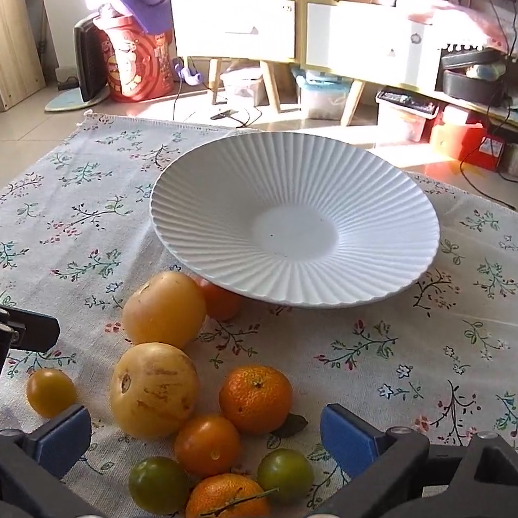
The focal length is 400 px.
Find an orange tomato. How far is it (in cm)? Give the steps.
Pixel: (208, 445)
Endpoints: (185, 423), (230, 468)
Span in the image = sqrt((230 - 185)^2 + (468 - 423)^2) = 64 px
Real span: about 3.1 cm
Distance = focal length * real span / span in the image = 400 * 3.1 / 64 = 19.4 cm
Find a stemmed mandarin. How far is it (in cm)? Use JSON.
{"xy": [228, 497], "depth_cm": 16.2}
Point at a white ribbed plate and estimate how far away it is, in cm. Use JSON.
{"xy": [295, 233], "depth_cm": 29.8}
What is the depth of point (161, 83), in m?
1.264
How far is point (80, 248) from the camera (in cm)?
30.5
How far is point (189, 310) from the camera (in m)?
0.222
